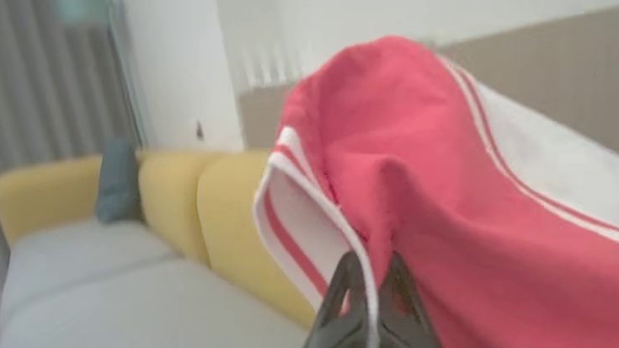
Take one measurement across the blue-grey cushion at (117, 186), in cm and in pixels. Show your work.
True size ~ 42.9 cm
Opposite edges: (117, 136), (117, 220)
Size in the image = 220 - 136 = 84 px
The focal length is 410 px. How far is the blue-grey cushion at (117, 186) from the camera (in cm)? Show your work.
Distance = focal length * true size / size in the image = 410 * 42.9 / 84 = 209.4 cm
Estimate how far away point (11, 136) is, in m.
2.755
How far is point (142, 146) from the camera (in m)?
3.103
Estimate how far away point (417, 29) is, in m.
1.245
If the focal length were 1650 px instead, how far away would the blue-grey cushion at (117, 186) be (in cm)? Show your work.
Distance = focal length * true size / size in the image = 1650 * 42.9 / 84 = 842.7 cm
